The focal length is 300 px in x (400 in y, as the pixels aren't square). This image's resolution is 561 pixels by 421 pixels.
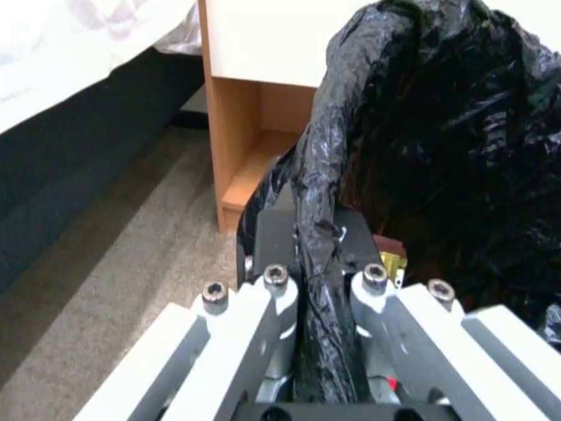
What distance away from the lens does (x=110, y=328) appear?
1.761ft

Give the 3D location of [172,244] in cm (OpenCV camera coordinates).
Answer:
(-24.3, 5.7, 67.4)

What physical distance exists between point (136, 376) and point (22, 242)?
39.3 centimetres

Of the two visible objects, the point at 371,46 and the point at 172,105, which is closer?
the point at 371,46

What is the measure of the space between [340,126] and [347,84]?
0.057 feet

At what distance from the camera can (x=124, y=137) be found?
1.666ft

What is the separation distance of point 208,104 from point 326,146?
483 mm

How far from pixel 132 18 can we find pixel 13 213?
21.7cm

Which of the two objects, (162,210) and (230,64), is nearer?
(230,64)

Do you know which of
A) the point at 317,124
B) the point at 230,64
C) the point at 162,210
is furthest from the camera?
the point at 162,210

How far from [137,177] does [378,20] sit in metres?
0.84

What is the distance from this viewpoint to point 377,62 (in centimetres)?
13.8

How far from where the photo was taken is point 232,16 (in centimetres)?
47.3

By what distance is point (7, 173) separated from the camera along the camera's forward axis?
1.047ft

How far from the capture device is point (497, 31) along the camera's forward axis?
156 mm

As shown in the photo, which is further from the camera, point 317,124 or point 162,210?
point 162,210

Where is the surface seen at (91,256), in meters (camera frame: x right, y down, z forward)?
(-0.411, 0.075, 0.650)

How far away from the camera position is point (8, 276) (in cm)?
33.9

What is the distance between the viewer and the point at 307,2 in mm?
439

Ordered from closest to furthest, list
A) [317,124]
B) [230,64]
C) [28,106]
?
[317,124], [28,106], [230,64]

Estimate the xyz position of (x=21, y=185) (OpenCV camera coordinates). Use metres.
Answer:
(-0.295, -0.021, 0.338)

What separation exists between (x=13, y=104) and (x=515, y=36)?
0.37 meters

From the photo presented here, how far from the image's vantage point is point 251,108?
774 mm
